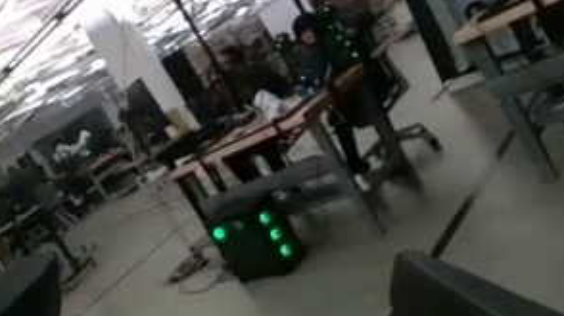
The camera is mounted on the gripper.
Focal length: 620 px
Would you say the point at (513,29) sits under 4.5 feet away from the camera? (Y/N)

N

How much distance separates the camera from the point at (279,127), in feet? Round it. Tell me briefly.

The depth of the point at (279,127) is 11 feet.

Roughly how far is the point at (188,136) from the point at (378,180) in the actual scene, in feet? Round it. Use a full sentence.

A straight line from the point at (188,136) to the point at (378,180) would be 4 feet long.

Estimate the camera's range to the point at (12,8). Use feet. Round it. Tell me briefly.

The depth of the point at (12,8) is 16 feet.

